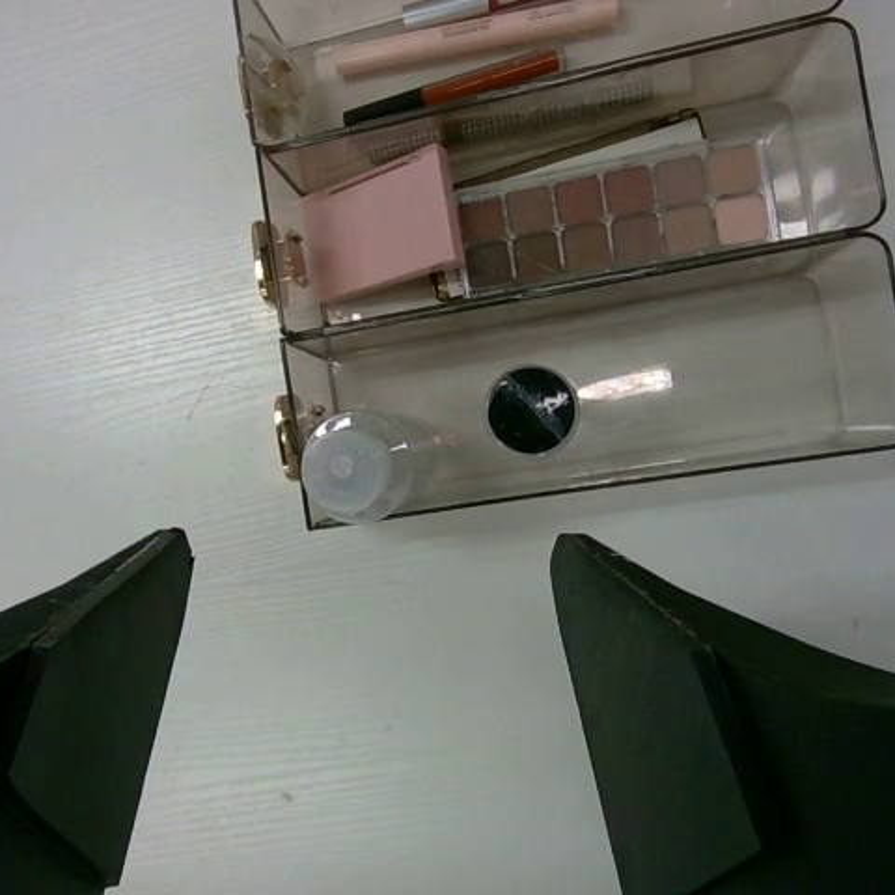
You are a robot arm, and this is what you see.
Question: Please say whether the small black compact is too wide for gripper fingers that open to 1.9 inches.
Answer: no

Question: The location of the brown palette at (x=616, y=206): how do I move the pink square at (x=383, y=228) there, using the camera's left/right, up/down and forward/back?
Answer: right by 4 inches; up by 0 inches; back by 0 inches

Question: To get to the pink square, must the small black compact move right or left in the picture?
Answer: left

Question: If you start at the pink square and move toward the small black compact in the picture, do you go down or up?
Answer: down

